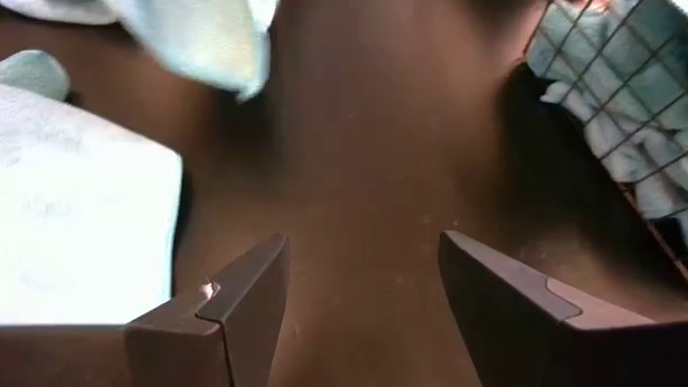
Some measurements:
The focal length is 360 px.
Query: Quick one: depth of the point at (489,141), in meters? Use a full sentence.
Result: The distance between the lens and the point at (489,141) is 0.291 m.
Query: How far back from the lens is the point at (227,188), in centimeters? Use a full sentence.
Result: The point at (227,188) appears at a camera distance of 25.4 cm.
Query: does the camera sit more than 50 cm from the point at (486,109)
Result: no
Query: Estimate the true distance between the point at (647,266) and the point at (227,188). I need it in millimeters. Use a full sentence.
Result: The Euclidean distance from the point at (647,266) to the point at (227,188) measures 300 mm.
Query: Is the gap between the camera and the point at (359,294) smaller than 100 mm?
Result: no
